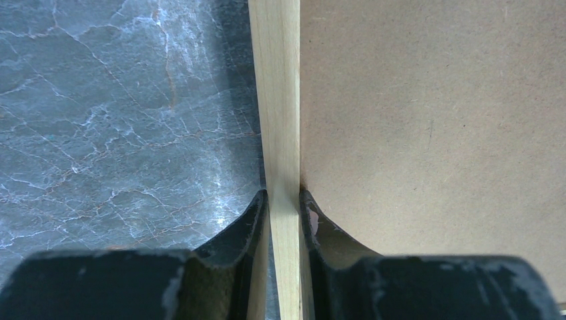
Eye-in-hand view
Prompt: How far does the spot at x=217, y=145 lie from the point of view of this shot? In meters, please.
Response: roughly 0.132 meters

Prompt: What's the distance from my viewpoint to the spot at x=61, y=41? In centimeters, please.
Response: roughly 9.6 centimeters

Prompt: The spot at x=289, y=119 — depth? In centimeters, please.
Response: roughly 11.8 centimeters

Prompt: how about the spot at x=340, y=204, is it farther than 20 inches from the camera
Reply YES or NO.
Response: NO

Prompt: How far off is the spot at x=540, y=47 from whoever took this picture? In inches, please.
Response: roughly 4.6 inches

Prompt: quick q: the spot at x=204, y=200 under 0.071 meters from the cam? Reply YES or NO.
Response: NO

